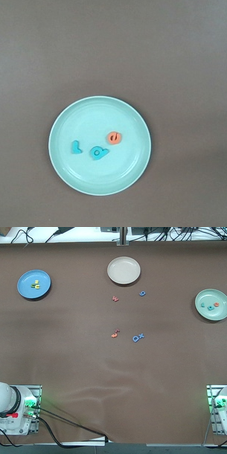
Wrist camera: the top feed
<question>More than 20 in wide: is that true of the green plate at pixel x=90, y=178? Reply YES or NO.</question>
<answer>NO</answer>
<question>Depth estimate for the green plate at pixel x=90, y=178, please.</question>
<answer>59.3 cm</answer>
